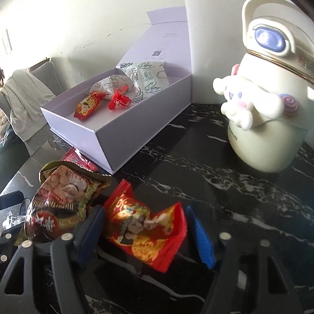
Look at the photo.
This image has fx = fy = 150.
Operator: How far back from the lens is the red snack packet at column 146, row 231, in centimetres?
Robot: 9.3 cm.
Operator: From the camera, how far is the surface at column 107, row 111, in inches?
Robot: 10.3 in.
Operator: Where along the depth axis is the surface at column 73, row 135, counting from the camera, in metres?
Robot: 0.169 m.
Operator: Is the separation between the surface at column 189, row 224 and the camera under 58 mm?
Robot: No.
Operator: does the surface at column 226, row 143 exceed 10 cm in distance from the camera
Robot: Yes.
